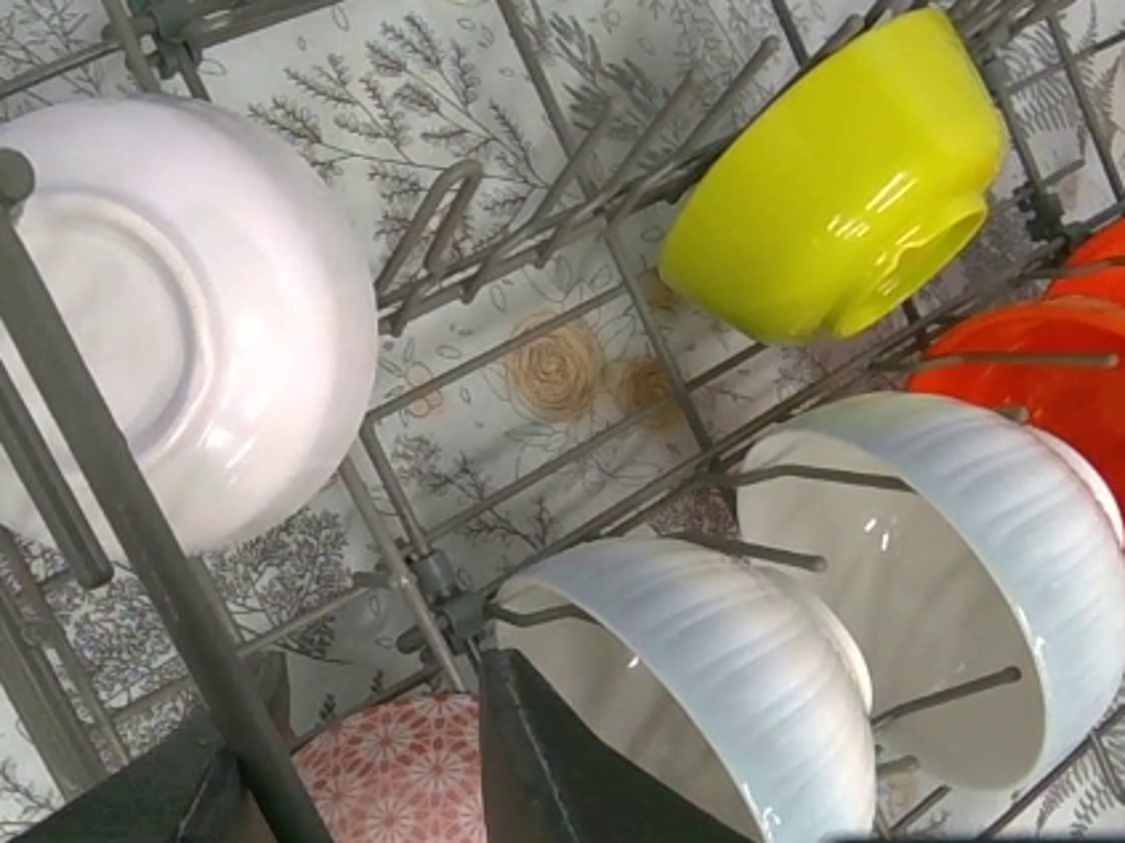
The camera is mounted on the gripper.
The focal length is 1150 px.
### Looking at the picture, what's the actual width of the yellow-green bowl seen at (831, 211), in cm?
9.8 cm

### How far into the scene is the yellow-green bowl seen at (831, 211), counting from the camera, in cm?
31.1 cm

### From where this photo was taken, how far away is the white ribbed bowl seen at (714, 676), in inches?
10.4 in

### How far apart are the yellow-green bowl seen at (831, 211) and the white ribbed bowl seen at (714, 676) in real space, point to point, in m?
0.137 m

